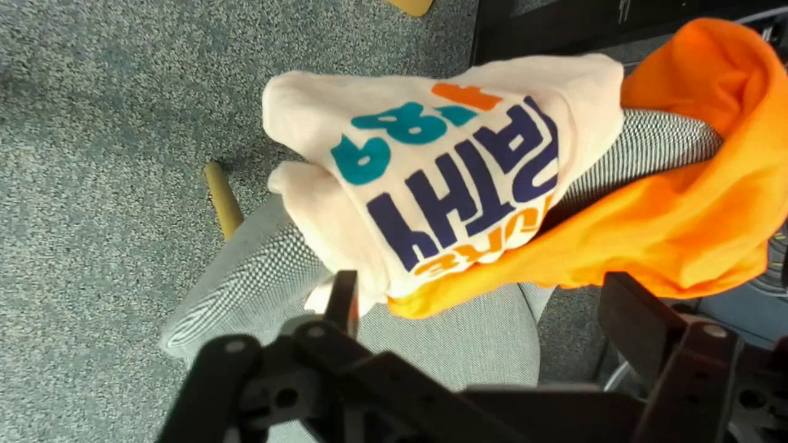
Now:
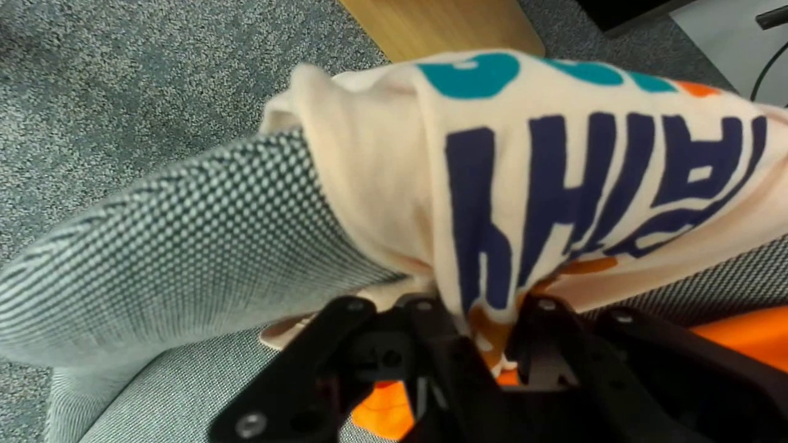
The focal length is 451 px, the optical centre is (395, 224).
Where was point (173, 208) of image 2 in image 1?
[250, 274]
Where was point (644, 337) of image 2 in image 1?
on the gripper
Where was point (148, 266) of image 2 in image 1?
[247, 300]
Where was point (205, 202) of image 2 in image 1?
[264, 266]
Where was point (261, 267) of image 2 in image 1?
[303, 279]
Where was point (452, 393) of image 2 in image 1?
on the gripper
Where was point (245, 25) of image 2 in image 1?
out of view
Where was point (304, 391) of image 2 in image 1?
on the gripper
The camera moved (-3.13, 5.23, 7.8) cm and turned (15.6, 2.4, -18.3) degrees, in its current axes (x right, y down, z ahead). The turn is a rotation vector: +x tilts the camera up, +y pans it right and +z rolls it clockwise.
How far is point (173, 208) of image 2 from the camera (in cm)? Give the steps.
In image 1: (250, 274)
Lens distortion: small
Without the rotation = (250, 274) rotated by (-15.6, -2.4, 18.3) degrees = (191, 348)
Parallax in y = 348 − 208 = 140 px
Pixels from centre = 348 − 224 = 124 px
Depth = (focal length × move down − pixels from centre × move ahead) ÷ parallax = (451 × 5.23 − 124 × 7.8) ÷ 140 = (2358.73 − 967.2) ÷ 140 = 1391.53 ÷ 140 = 9.9 cm
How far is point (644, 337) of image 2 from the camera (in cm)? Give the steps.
In image 1: it moves with the camera, so can't triangulate
Estimated depth ≈ 11.7 cm
